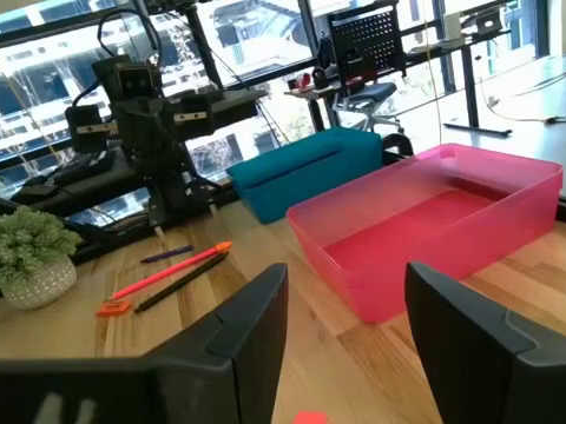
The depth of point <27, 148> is 3.42 m.
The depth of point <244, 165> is 0.77 m.
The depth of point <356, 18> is 2.44 m.
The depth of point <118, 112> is 0.53 m.
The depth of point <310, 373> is 0.32 m.
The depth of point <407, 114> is 3.76 m.
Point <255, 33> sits 3.55 m from the camera.
